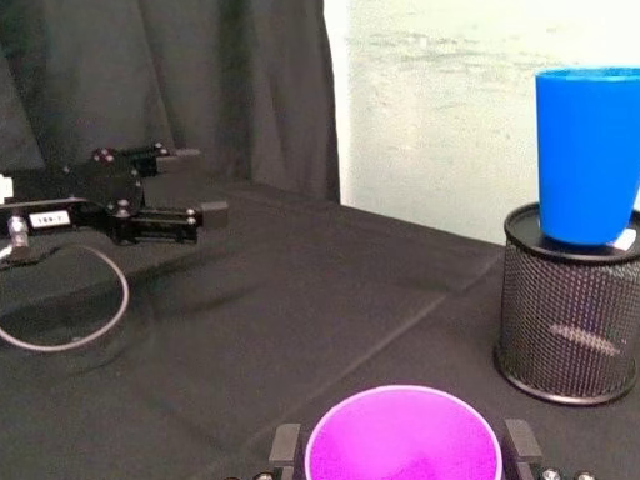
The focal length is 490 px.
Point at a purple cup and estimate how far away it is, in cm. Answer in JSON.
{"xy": [404, 461], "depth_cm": 17.2}
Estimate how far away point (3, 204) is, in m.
0.299
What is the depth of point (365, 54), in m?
0.885
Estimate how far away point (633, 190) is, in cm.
24.2
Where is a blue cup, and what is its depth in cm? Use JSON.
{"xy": [598, 115], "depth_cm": 21.7}
